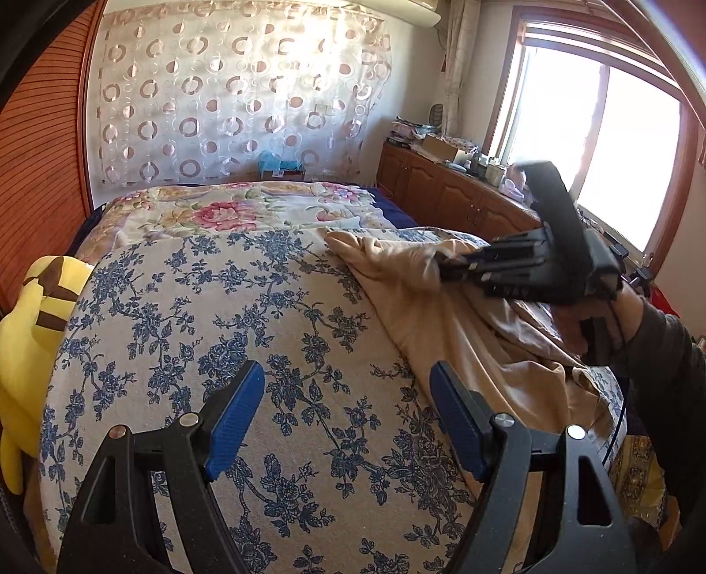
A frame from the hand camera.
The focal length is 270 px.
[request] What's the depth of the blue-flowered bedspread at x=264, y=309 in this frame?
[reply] 24.8 centimetres
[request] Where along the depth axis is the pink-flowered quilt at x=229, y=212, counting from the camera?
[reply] 98.7 centimetres
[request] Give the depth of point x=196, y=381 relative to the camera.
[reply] 17.5 centimetres
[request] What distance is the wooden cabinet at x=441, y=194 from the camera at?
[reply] 164.6 centimetres
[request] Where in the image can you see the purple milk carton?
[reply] I don't see a purple milk carton.
